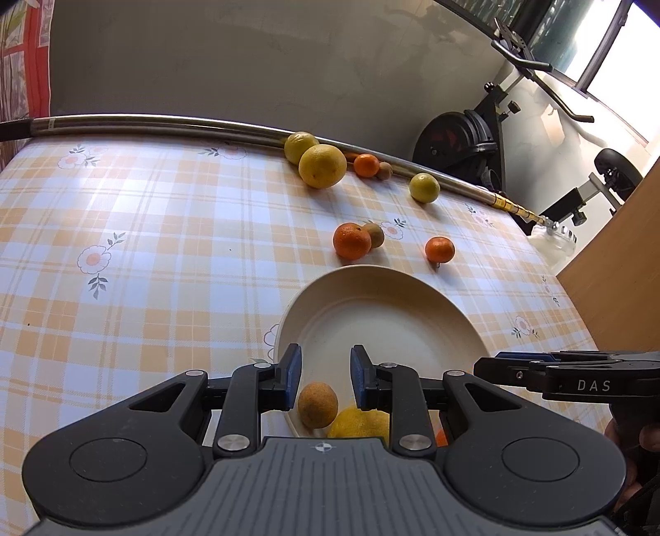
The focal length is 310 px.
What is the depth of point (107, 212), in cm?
23.7
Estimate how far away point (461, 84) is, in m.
1.27
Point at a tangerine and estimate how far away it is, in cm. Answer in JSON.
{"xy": [351, 243], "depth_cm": 29.0}
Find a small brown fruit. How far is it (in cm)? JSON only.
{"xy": [317, 400], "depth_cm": 17.6}
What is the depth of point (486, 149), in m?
1.03
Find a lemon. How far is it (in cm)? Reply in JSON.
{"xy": [321, 168], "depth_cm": 33.8}
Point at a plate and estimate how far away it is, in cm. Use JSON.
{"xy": [379, 308], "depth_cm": 27.2}
